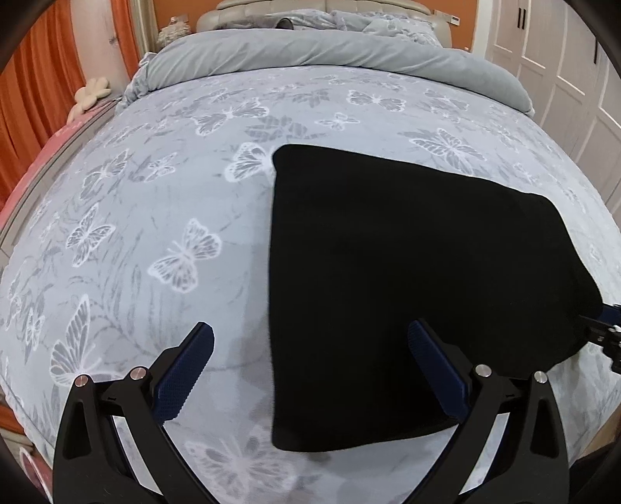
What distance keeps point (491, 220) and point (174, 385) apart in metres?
0.23

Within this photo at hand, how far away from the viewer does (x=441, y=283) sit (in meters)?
0.13

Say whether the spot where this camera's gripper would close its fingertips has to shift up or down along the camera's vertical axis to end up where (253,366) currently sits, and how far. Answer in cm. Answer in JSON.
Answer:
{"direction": "down", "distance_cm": 4.4}

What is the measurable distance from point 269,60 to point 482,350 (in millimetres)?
958

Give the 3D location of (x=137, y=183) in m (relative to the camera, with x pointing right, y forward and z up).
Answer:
(-0.252, 0.275, 0.100)

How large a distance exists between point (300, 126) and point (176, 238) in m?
0.25

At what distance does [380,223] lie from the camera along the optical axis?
15.6cm

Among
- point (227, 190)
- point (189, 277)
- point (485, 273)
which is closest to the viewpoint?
point (485, 273)

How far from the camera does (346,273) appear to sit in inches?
5.57

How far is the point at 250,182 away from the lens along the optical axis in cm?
25.5

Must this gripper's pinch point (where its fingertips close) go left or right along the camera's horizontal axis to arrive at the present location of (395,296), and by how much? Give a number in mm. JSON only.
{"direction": "right", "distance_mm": 50}

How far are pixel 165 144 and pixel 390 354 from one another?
452 mm

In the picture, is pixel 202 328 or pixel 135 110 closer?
pixel 202 328

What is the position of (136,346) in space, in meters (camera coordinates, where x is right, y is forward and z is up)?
(-0.143, 0.149, -0.078)

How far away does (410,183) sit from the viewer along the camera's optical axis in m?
0.17

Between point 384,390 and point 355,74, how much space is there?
772 mm

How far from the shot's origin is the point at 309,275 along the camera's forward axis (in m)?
0.14

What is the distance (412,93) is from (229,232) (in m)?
0.59

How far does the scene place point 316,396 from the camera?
107 mm

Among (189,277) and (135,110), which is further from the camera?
(135,110)

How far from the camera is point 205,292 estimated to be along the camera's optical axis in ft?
0.59

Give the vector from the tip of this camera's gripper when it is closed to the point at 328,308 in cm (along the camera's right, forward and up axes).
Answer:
(1.1, 0.2, 0.3)

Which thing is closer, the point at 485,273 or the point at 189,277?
the point at 485,273

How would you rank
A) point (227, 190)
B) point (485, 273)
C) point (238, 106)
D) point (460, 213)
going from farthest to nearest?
point (238, 106) → point (227, 190) → point (460, 213) → point (485, 273)

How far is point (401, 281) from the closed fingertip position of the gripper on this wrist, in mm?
58

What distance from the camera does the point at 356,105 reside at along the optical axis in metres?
0.39

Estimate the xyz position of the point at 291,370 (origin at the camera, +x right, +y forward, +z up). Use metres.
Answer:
(-0.009, 0.116, -0.063)
